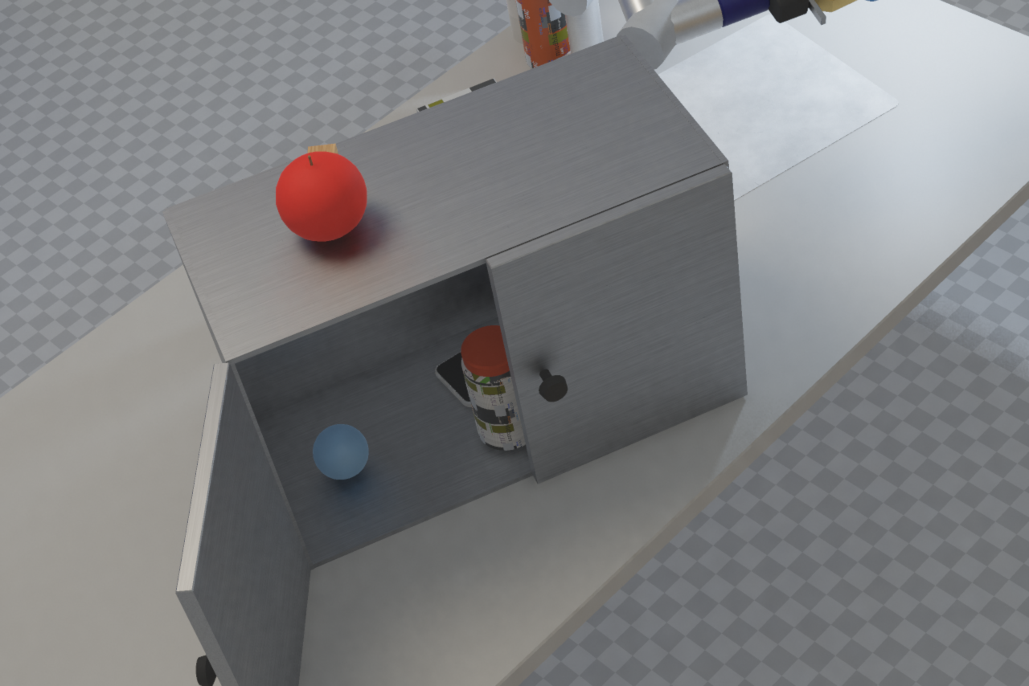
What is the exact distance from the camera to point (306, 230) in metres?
1.54

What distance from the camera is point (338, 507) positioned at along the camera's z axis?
5.786 feet

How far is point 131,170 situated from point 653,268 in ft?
5.80

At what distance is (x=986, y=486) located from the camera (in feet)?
7.92

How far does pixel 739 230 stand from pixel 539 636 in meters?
0.57

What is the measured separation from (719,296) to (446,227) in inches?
11.18

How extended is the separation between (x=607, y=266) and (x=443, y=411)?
0.33 m

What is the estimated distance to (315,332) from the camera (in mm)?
1821

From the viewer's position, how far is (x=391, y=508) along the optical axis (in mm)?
1752

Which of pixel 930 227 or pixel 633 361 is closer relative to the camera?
pixel 633 361

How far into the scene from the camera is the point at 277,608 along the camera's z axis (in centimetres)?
158.0

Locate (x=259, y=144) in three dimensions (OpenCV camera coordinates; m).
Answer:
(-0.463, -0.361, 3.154)

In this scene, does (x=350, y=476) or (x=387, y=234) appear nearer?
(x=387, y=234)

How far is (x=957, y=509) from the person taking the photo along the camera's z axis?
239.6 centimetres

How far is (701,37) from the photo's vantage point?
2.21 m

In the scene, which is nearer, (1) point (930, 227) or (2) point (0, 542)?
(2) point (0, 542)

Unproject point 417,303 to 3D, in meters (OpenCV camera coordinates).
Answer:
(-0.103, -0.042, 1.851)
